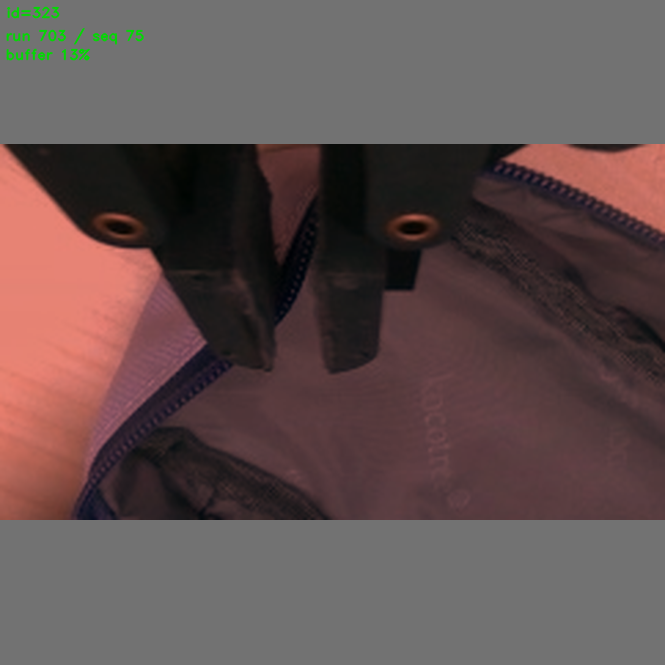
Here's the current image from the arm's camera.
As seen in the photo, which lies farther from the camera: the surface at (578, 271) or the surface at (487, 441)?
the surface at (487, 441)

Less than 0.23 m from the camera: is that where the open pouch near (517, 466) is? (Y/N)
Y

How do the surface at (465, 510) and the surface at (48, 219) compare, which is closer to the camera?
the surface at (48, 219)

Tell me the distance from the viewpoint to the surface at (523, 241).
0.14 m

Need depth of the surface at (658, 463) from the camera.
0.17 m

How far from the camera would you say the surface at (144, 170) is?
0.07 m

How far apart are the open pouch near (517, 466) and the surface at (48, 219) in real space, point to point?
0.14 m

